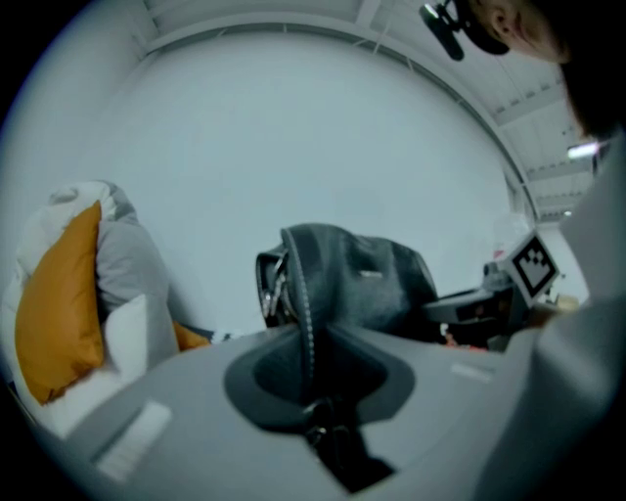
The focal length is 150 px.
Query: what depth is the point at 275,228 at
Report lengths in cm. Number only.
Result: 49
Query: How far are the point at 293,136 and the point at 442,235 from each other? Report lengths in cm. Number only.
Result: 85
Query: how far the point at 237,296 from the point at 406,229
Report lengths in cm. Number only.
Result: 72
